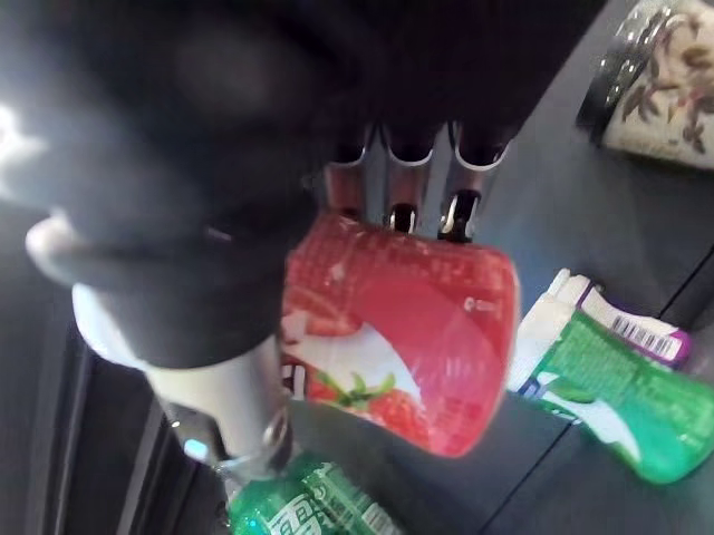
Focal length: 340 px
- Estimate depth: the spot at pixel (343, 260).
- 3.8in.
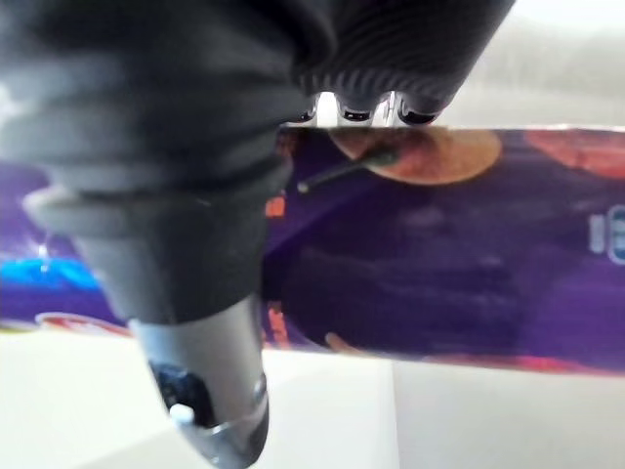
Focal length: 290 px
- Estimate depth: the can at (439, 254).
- 3.1in.
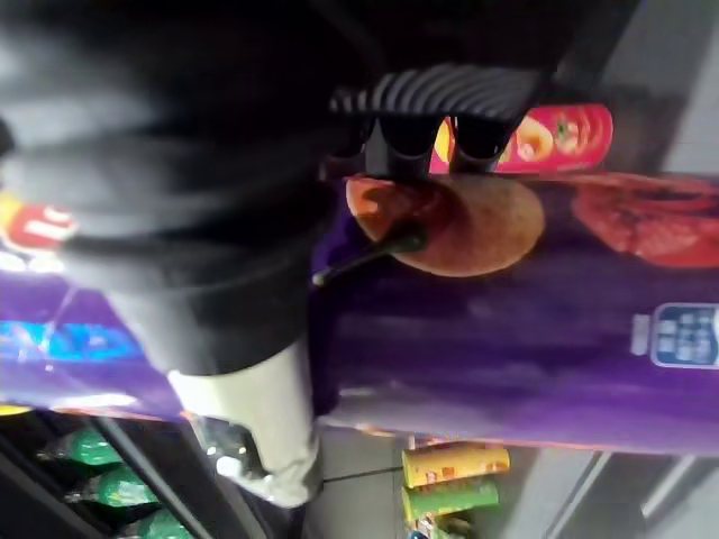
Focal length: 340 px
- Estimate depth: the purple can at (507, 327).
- 3.1in.
